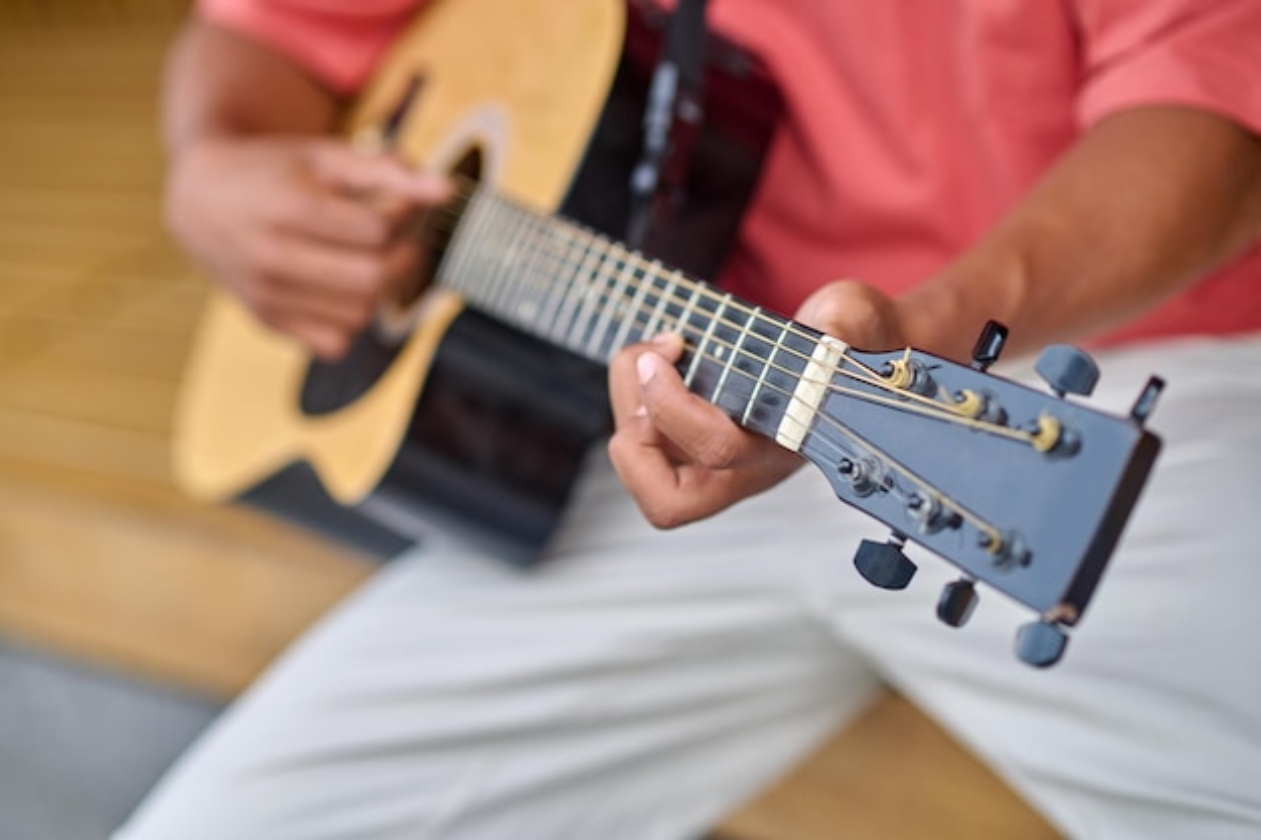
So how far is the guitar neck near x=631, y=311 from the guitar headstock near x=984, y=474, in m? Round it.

approx. 0.22 metres

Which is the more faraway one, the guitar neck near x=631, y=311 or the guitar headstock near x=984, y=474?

the guitar neck

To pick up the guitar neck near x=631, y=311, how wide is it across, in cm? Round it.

approx. 5 centimetres

